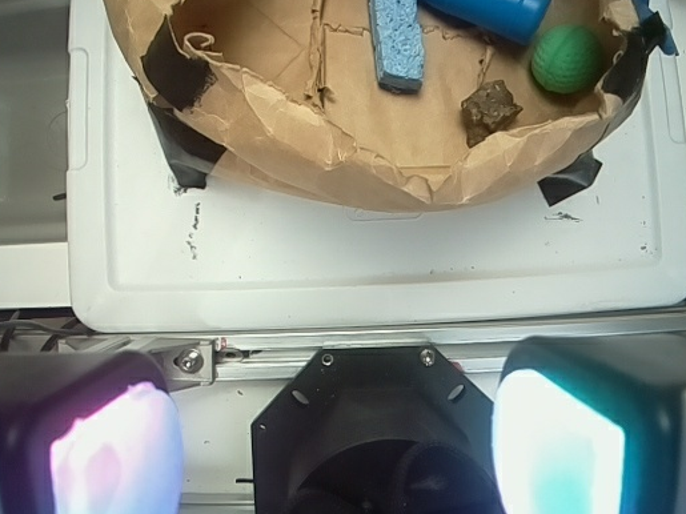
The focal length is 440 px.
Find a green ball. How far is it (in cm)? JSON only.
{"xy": [569, 51], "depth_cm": 24.9}
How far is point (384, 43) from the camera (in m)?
0.256
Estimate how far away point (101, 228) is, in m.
0.280
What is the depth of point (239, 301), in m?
0.274
